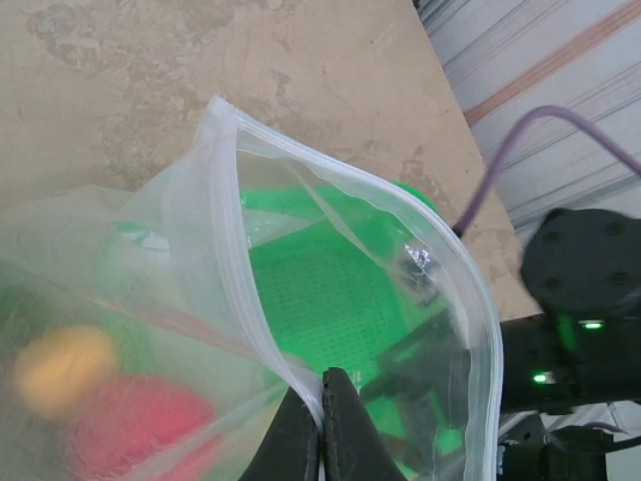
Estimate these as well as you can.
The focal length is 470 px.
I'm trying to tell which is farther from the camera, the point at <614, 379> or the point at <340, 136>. the point at <340, 136>
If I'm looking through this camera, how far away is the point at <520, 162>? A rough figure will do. ~83 cm
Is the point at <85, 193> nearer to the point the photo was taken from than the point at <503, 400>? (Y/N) N
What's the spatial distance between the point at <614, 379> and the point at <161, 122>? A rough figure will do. ~45 cm
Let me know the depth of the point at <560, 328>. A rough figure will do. ~26 cm
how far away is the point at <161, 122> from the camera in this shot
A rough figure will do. ~49 cm
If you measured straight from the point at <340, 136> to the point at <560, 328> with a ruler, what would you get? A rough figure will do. ~43 cm
